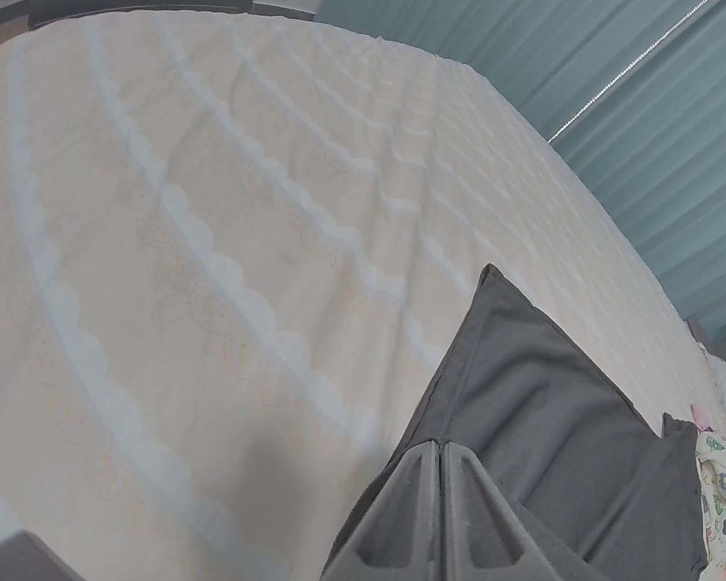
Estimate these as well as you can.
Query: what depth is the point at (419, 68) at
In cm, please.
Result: 54
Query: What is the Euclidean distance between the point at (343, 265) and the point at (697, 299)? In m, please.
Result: 1.95
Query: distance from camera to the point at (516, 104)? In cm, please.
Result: 122
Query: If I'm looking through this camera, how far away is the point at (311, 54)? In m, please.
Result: 0.35
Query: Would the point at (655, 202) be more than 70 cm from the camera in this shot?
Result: Yes.
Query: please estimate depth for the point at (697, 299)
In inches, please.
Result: 38
